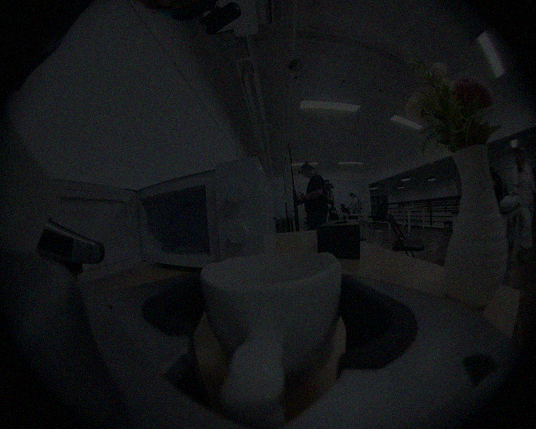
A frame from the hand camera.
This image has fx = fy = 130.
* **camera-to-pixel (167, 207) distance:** 17.8 inches
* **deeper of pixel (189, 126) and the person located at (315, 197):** the person located at (315, 197)
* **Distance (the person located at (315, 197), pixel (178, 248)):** 72.8 inches
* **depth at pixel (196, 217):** 22.7 inches
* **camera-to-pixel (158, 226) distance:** 15.7 inches
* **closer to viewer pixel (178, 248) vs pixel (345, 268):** pixel (345, 268)
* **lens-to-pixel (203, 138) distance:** 46.8 inches
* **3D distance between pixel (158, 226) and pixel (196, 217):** 7.7 inches
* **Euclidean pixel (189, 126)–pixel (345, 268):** 58.5 inches
